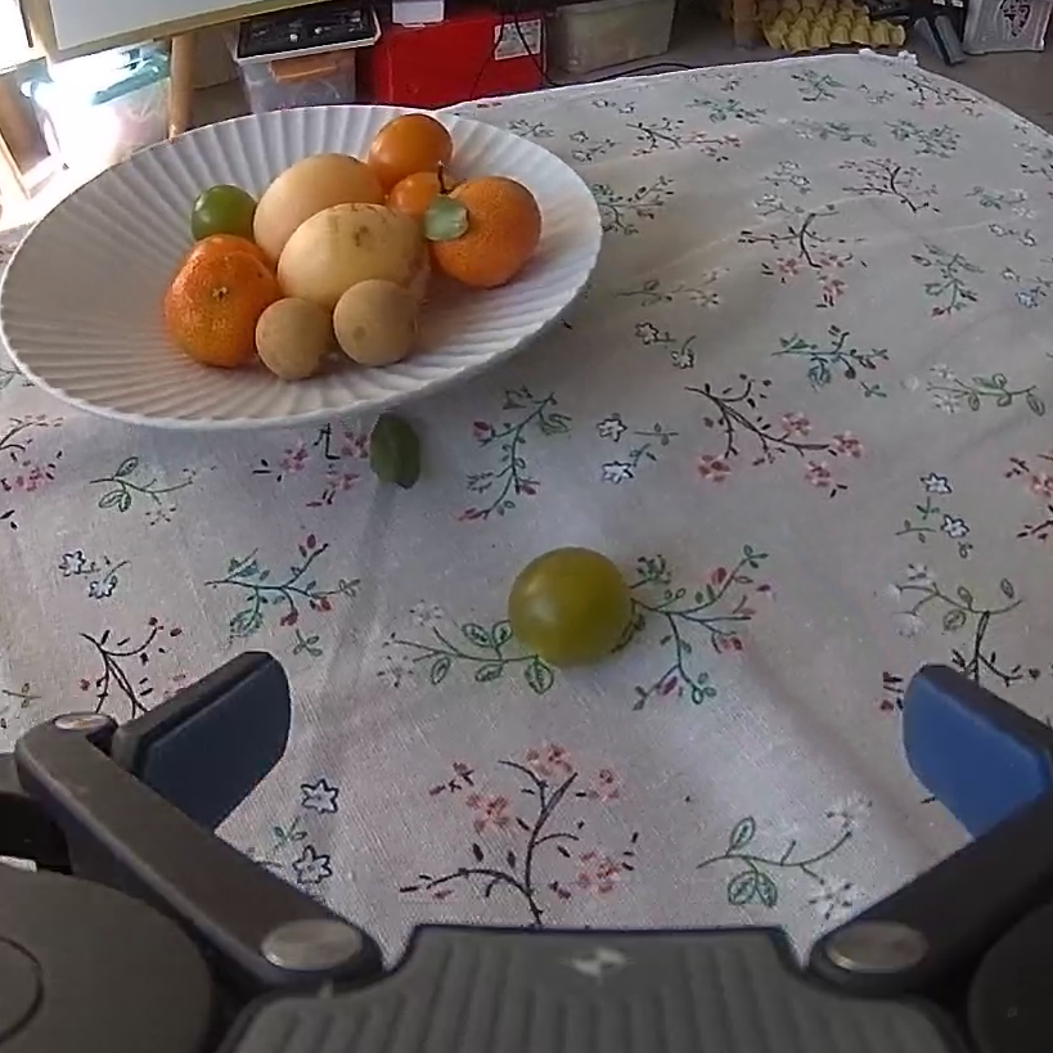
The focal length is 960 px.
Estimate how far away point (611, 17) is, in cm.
129.4
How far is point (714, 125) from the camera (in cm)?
46.9
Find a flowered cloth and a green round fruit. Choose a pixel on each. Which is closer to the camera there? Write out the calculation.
Flowered cloth: pixel (872, 405), depth ~ 31.4 cm
Green round fruit: pixel (572, 608), depth ~ 23.0 cm
Comparison: 23.0 < 31.4
Closer to the camera: green round fruit
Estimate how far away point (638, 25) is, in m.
1.331
